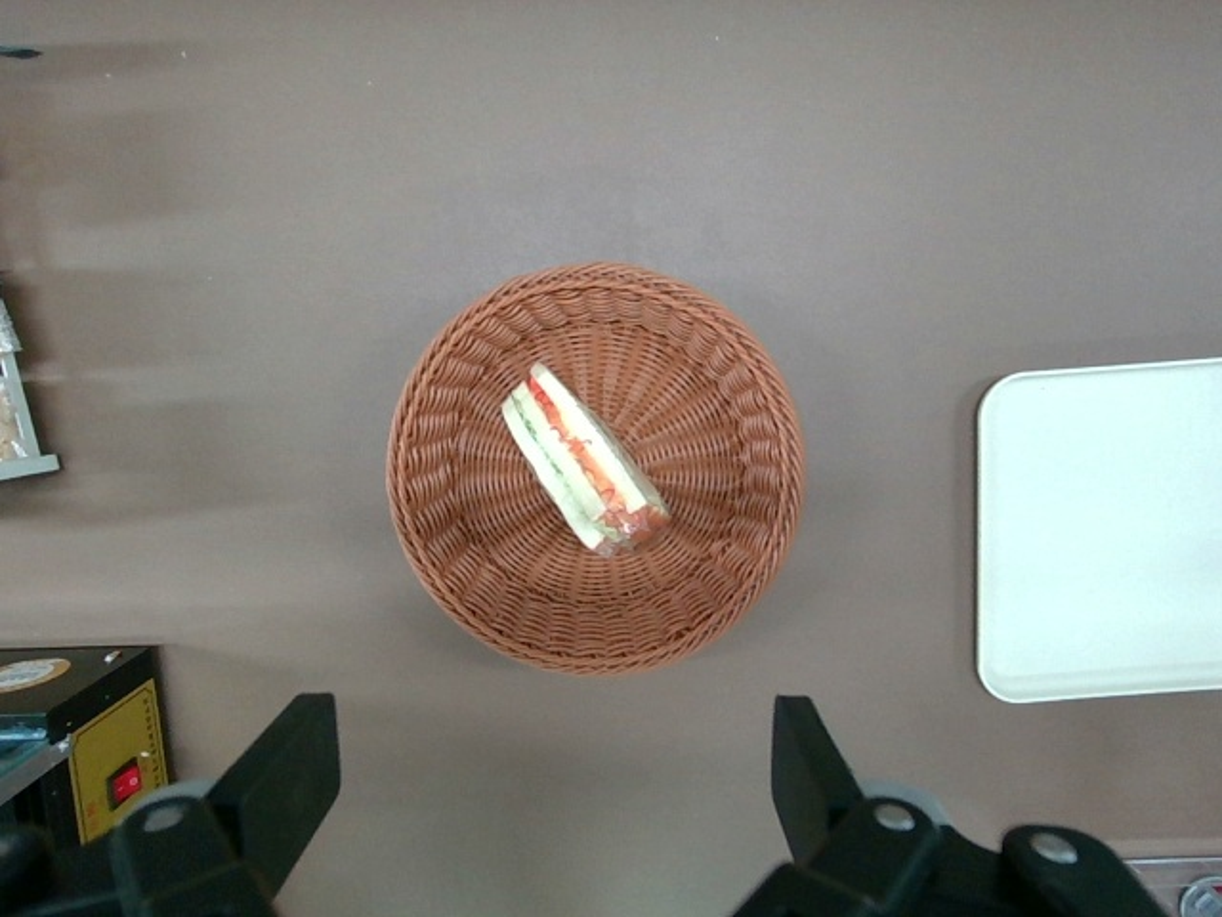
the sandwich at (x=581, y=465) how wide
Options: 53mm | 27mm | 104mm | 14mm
53mm
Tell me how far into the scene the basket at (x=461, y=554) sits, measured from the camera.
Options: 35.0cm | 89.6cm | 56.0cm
56.0cm
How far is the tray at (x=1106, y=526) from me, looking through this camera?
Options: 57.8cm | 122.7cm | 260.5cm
57.8cm
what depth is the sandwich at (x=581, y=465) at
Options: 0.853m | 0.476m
0.476m
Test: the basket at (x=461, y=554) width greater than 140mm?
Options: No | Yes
Yes
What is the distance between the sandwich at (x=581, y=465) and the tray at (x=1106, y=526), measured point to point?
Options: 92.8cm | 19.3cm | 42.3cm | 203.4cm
42.3cm
